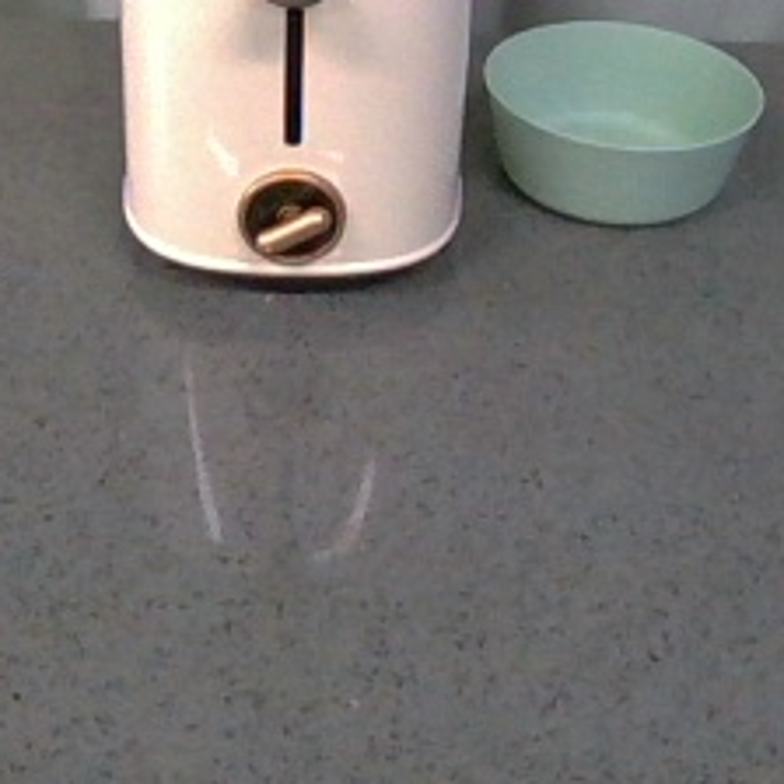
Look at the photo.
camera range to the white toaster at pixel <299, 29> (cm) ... 47
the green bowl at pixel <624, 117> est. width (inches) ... 5
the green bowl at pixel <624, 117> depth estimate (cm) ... 66
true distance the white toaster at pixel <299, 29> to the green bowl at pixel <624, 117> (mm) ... 248
